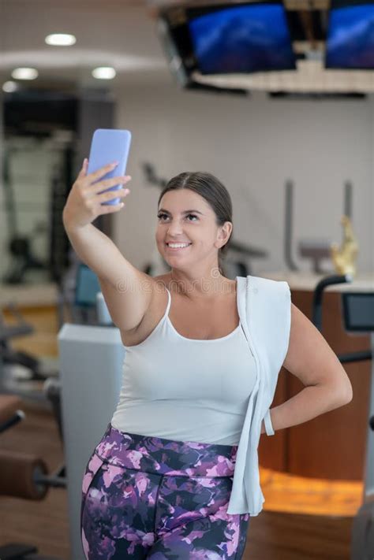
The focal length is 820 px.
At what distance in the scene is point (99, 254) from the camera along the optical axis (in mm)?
1200

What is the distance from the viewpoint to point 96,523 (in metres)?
1.36

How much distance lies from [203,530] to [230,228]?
501mm

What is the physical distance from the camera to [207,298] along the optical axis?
4.54ft

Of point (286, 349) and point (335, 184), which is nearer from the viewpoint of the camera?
point (286, 349)

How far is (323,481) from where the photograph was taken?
9.68ft

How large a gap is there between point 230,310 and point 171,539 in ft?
1.25

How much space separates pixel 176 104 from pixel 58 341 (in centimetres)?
541

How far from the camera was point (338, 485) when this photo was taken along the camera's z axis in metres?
2.81

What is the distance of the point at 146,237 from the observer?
420 cm

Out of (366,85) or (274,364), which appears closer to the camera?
(274,364)

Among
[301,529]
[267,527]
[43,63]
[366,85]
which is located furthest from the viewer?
[43,63]

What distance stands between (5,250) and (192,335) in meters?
6.15

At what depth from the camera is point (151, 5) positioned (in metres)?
4.04

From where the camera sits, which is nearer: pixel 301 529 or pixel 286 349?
pixel 286 349

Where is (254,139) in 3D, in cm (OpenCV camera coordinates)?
(68, -143, 823)

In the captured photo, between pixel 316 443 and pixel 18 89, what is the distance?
13.9ft

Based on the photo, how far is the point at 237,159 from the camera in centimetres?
803

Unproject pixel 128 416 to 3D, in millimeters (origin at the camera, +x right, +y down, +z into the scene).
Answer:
(-99, 231, 1378)

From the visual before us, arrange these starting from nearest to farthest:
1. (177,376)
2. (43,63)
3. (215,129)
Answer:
(177,376) < (43,63) < (215,129)

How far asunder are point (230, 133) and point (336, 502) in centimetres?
566

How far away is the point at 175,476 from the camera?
1323 millimetres

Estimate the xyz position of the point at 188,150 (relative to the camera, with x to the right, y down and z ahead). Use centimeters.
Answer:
(2, -121, 759)
